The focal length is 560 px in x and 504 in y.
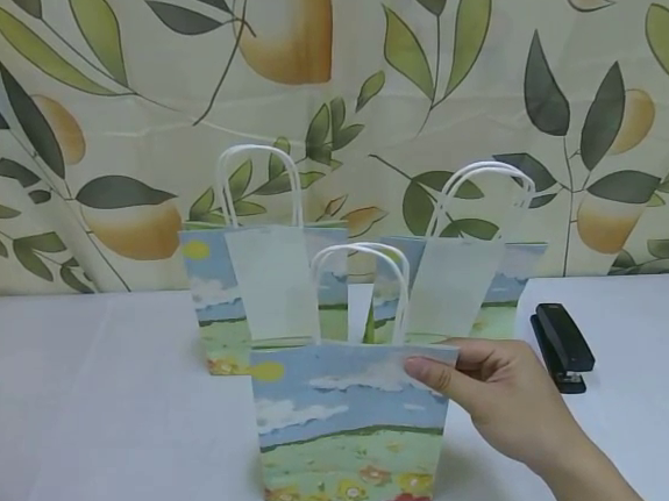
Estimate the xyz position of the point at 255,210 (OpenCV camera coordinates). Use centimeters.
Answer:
(-8.8, -4.9, 63.7)

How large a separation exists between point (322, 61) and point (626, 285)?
1.655ft

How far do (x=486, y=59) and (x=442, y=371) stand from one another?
0.328m

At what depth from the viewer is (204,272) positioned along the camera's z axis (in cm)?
52.3

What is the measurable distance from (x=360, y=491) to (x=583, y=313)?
0.385 metres

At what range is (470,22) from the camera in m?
0.506

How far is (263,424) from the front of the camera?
427 millimetres

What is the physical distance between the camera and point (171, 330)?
2.165ft

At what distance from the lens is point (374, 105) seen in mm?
557

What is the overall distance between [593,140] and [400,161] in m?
0.205

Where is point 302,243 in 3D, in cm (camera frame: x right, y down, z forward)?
(-2.8, -0.6, 49.8)

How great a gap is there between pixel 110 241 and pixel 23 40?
24.1 cm

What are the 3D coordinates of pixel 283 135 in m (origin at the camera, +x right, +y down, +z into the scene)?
(-0.051, -0.127, 0.575)

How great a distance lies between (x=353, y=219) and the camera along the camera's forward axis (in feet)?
2.148

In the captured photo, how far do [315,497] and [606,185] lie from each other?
48.4cm

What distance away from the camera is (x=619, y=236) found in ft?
2.229

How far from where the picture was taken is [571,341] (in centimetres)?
58.4

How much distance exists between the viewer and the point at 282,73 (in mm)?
531
